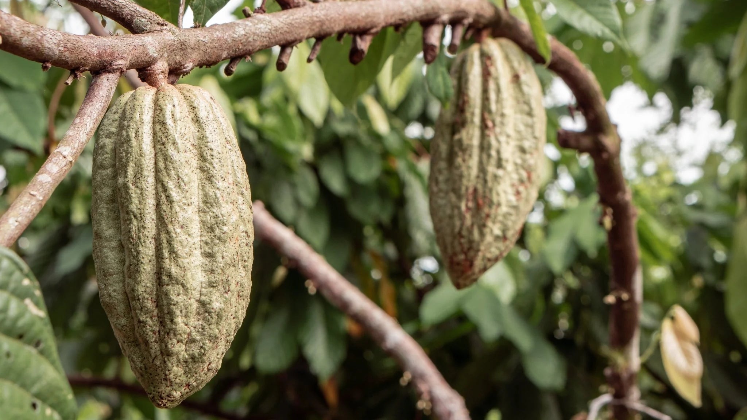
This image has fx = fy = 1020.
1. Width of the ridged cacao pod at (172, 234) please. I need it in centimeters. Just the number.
8.2
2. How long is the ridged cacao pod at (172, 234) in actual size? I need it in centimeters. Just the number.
16.5
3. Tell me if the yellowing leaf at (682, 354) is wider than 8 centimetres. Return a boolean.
false
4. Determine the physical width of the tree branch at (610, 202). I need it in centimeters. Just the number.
2.2
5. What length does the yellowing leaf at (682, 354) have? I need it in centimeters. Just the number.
8.6
